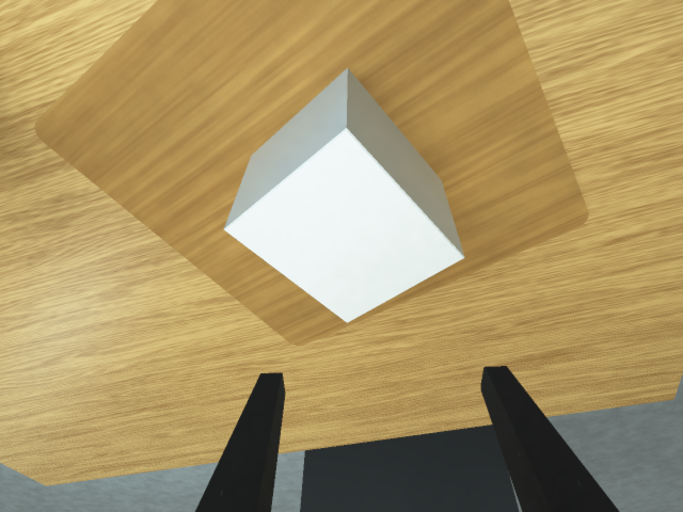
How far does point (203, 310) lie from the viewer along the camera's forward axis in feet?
1.336

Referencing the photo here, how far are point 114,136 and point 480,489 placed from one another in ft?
4.110

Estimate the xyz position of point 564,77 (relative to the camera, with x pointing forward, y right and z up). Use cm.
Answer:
(25.9, 13.6, 10.9)

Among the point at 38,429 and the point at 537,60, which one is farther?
the point at 38,429

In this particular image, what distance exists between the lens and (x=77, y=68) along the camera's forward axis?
0.261 m

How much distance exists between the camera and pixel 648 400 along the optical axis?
49.8 cm

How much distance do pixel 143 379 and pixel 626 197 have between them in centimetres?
50.8

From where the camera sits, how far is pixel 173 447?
0.601m

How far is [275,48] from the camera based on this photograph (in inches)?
9.87

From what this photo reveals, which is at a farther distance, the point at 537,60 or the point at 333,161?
the point at 537,60

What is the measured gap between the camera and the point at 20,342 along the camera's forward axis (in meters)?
0.446

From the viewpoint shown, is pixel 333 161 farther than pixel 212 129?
No

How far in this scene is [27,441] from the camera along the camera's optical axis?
0.596 m

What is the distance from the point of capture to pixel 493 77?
10.21 inches

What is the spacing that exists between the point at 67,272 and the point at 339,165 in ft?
0.995

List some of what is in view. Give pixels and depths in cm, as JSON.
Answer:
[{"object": "box", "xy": [345, 204], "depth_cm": 21.9}]

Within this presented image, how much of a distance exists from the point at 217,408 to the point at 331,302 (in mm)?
339

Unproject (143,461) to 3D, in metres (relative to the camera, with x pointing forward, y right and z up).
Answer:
(0.633, -0.296, -0.307)
